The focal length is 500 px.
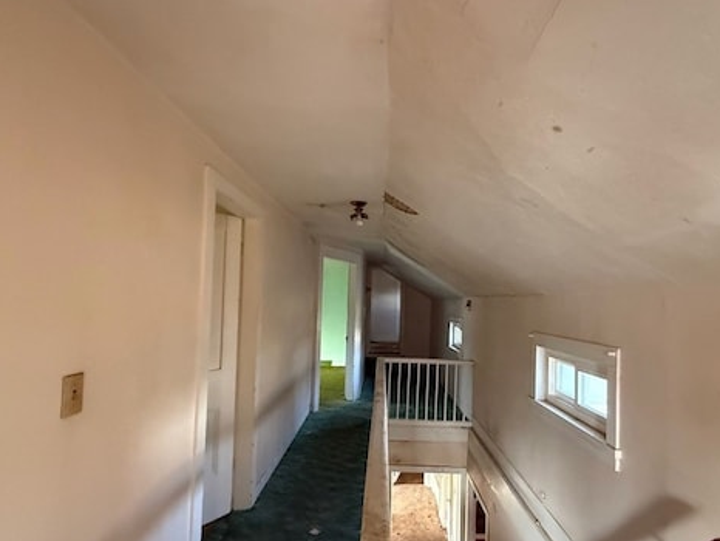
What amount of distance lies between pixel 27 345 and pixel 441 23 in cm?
122

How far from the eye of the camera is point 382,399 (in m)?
3.12

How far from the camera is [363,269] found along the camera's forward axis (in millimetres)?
7483

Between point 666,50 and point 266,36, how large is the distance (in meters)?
1.02

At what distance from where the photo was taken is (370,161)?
2633 mm

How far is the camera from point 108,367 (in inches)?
62.9

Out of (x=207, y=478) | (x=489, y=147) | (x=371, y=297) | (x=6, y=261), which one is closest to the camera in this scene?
(x=6, y=261)

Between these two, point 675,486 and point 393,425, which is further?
point 393,425

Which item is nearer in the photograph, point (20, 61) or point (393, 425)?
point (20, 61)

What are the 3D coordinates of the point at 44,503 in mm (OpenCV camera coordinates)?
(-797, 592, 1311)

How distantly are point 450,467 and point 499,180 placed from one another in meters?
4.60

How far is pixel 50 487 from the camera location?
4.37ft

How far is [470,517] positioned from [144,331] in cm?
481

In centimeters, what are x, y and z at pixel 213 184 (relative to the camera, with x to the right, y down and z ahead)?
(-69, -41, 247)

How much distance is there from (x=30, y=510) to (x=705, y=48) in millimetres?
1714

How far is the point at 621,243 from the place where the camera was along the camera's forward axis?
1698 mm

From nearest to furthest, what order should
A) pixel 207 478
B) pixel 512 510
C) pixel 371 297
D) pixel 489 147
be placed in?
1. pixel 489 147
2. pixel 207 478
3. pixel 512 510
4. pixel 371 297

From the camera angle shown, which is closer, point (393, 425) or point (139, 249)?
point (139, 249)

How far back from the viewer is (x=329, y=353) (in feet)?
31.9

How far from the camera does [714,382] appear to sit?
1.56 m

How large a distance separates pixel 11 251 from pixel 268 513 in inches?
102

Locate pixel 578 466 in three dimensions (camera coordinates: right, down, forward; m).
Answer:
(1.20, 1.07, 2.63)

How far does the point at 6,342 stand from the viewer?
116 centimetres
